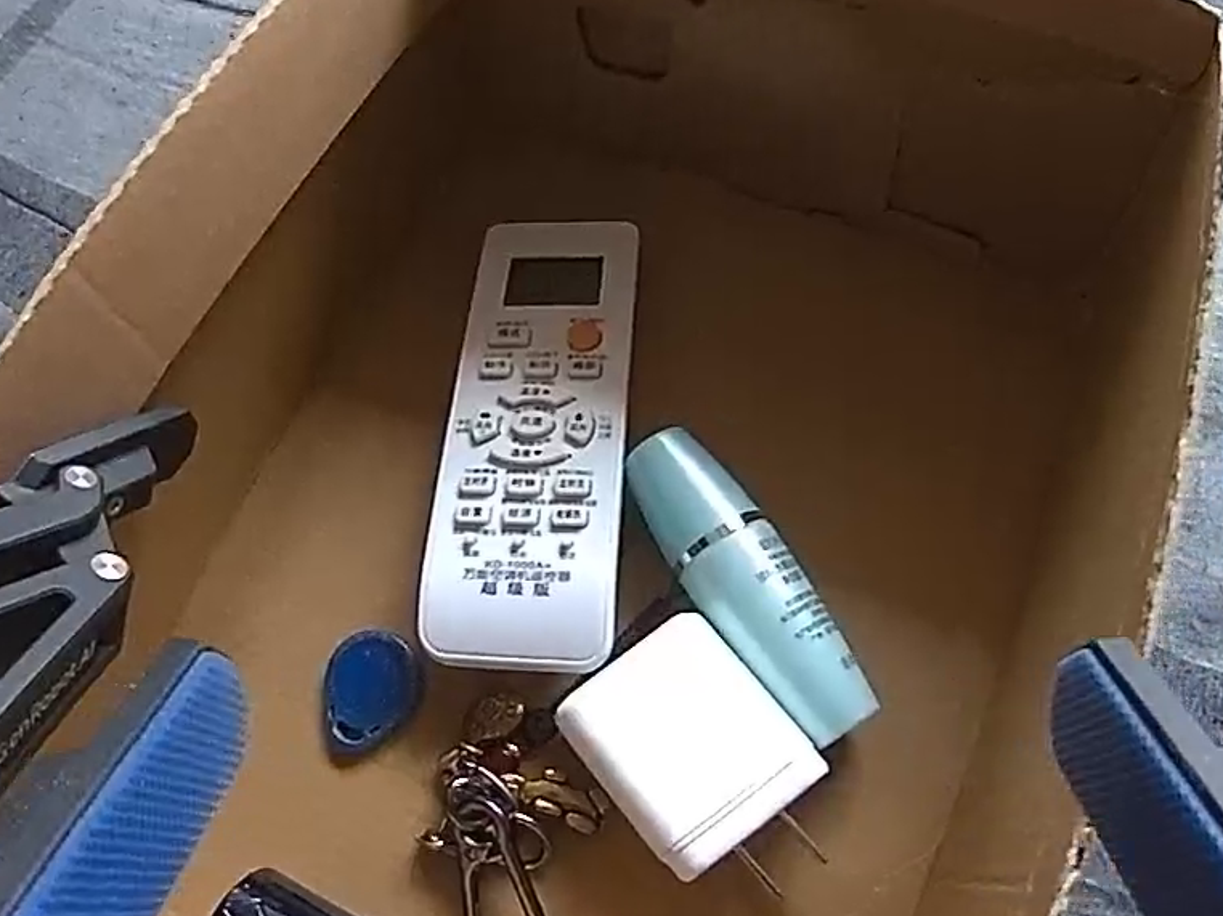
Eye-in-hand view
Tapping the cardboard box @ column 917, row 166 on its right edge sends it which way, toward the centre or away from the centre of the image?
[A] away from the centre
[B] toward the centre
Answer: B
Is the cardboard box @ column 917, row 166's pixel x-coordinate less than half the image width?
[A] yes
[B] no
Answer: B
